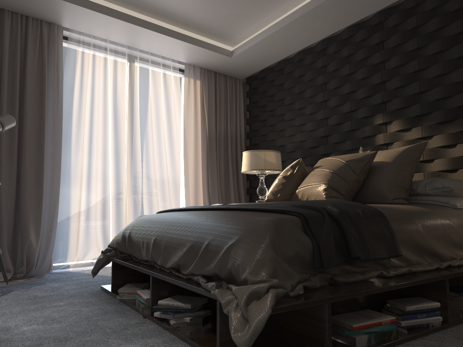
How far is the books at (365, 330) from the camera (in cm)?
178.6
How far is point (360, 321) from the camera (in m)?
1.78
